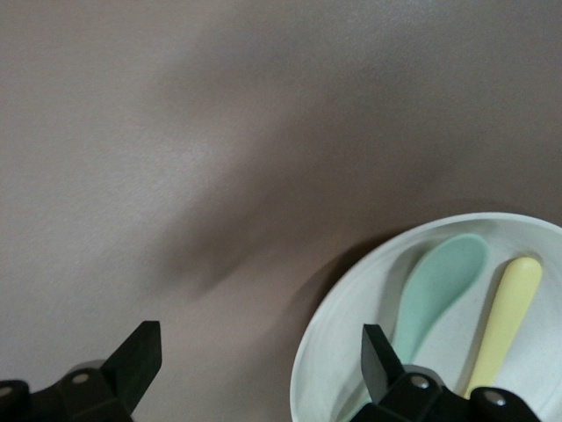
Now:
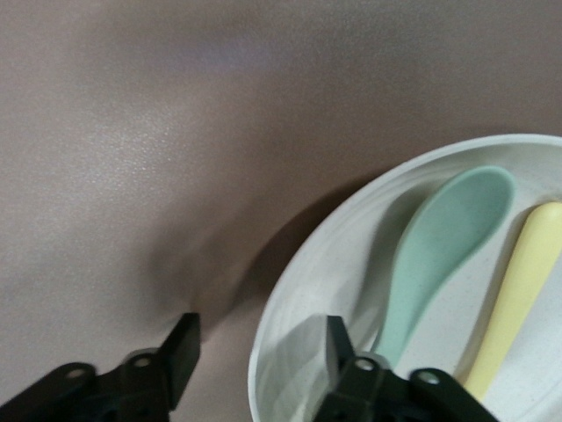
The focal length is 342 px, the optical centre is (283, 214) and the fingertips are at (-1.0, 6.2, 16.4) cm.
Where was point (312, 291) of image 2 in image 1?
[338, 320]
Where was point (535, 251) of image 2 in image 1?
[513, 294]
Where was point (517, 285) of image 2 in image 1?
[500, 320]
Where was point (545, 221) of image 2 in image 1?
[520, 270]
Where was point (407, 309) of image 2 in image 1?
[412, 337]
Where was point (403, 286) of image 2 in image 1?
[408, 318]
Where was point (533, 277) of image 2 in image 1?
[513, 314]
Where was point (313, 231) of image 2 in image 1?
[341, 274]
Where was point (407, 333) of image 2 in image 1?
[411, 355]
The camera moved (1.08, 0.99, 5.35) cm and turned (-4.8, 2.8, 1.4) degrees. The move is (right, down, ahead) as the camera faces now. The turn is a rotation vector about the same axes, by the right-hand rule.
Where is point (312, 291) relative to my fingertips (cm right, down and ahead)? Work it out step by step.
In image 1: (338, 320)
Lens distortion: small
Corrected for the turn = (338, 320) rotated by (4.8, -2.8, -1.4) degrees = (322, 288)
Disparity in x = 322 - 312 = 10 px
Pixels from centre = 322 - 283 = 39 px
Depth = (focal length × move right - pixels from centre × move ahead) / disparity = (342 × 1.08 - 39 × 5.35) / 10 = (369.36 - 208.65) / 10 = 160.71 / 10 = 16.1 cm
Right of the camera = (x - centre x) × depth / focal length = (312 - 283) × 16.1 / 342 = 1.4 cm
Down from the camera = (y - centre y) × depth / focal length = (291 - 214) × 16.1 / 342 = 3.6 cm
From the fingertips = (right, down, depth) - fingertips = (1.4, 3.6, 16.1) - (-1.0, 6.2, 16.4) = (2.4, -2.6, -0.3) cm
Between the fingers? no
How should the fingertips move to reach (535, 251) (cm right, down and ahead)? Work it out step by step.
In image 1: (513, 294)
Lens distortion: small
Corrected for the turn = (513, 294) rotated by (4.8, -2.8, -1.4) degrees = (488, 257)
Disparity in x = 488 - 535 = -47 px
Pixels from centre = 488 - 283 = 205 px
Depth = (focal length × move right - pixels from centre × move ahead) / disparity = (342 × 1.08 - 205 × 5.35) / (-47) = (369.36 - 1096.75) / (-47) = -727.39 / (-47) = 15.5 cm
Right of the camera = (x - centre x) × depth / focal length = (535 - 283) × 15.5 / 342 = 11.4 cm
Down from the camera = (y - centre y) × depth / focal length = (251 - 214) × 15.5 / 342 = 1.7 cm
From the fingertips = (right, down, depth) - fingertips = (11.4, 1.7, 15.5) - (-1.0, 6.2, 16.4) = (12.4, -4.5, -0.9) cm
Between the fingers? no
